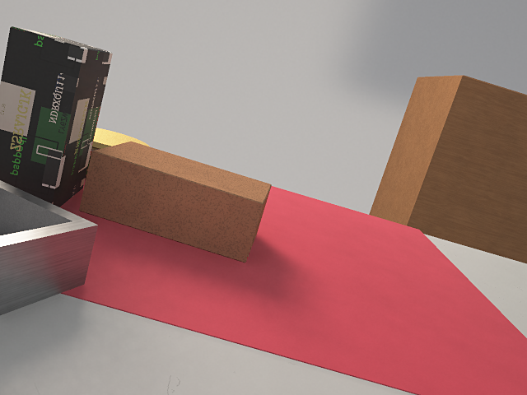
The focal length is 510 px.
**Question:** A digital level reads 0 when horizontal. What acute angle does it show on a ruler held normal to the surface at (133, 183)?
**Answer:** 0 deg

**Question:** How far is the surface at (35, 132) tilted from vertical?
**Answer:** 0 deg

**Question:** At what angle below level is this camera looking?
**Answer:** 12 deg

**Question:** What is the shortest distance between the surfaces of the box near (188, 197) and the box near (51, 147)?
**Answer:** 1.3 cm

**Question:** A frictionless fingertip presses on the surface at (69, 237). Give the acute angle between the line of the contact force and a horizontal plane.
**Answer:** 0 deg

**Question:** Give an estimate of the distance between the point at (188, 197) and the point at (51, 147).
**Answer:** 9.5 cm

